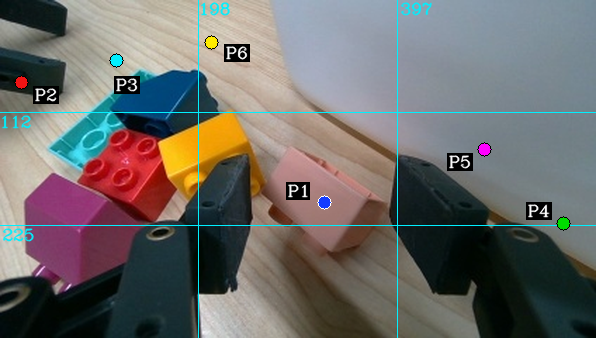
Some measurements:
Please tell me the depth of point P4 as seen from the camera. 8.6 centimeters.
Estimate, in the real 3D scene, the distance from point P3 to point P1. 19.7 centimeters.
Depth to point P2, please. 17.3 centimeters.
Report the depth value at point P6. 20.5 centimeters.
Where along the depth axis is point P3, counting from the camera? 21.0 centimeters.
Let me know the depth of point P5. 8.8 centimeters.
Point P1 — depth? 9.3 centimeters.
